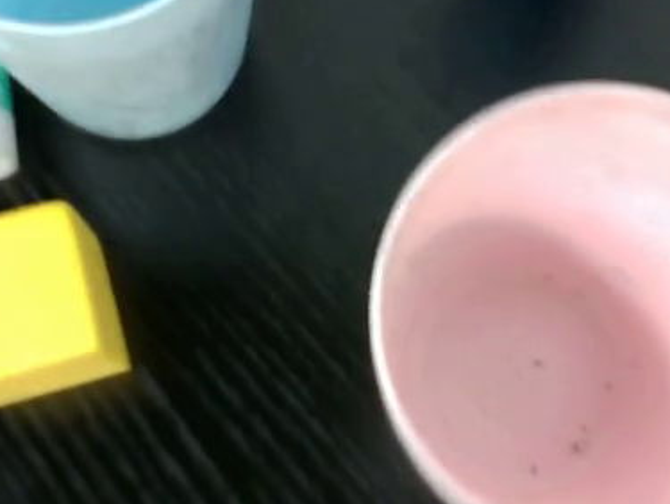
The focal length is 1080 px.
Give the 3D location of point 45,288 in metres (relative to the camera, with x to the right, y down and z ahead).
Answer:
(-0.067, 0.008, 0.248)

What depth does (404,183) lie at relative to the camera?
298 millimetres

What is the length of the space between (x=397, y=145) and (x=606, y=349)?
78 mm

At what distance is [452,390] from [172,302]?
7.8 centimetres

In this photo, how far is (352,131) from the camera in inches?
11.88

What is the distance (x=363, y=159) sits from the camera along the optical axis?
29.9 cm

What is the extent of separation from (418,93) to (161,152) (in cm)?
7.3

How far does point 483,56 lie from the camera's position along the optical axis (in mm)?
309

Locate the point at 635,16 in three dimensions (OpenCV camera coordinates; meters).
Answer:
(0.084, -0.066, 0.314)

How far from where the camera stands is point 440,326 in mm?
282

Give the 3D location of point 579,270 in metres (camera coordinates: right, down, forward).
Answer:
(0.064, 0.005, 0.287)

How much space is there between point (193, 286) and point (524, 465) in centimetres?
9.8

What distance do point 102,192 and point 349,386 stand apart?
0.086 meters

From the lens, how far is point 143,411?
0.280 meters

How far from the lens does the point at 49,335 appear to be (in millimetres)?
245

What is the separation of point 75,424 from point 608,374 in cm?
13.9

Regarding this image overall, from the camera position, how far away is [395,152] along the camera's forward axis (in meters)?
0.300

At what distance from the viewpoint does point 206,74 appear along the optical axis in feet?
0.889
